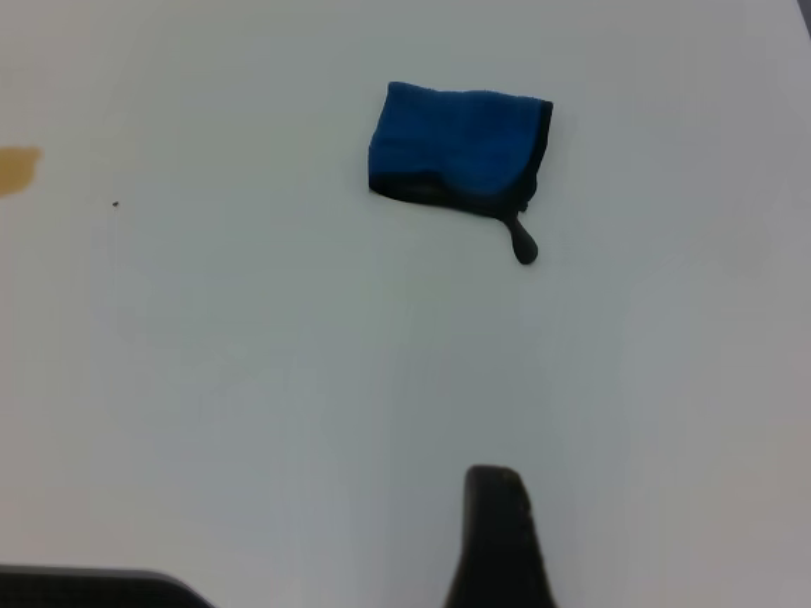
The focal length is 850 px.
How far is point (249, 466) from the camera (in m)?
0.492
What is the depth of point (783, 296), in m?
0.554
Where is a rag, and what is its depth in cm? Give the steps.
Pixel: (461, 144)
Opposite edges: (367, 162), (535, 180)
Apparent span = √((535 − 367)² + (180 − 162)²) = 169 px
Actual span ≈ 11.5 cm
Depth = focal length × actual span / apparent span = 850 × 11.5 / 169 = 57.8 cm
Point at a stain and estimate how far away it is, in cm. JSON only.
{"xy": [3, 169], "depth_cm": 60.5}
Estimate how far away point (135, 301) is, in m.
0.549
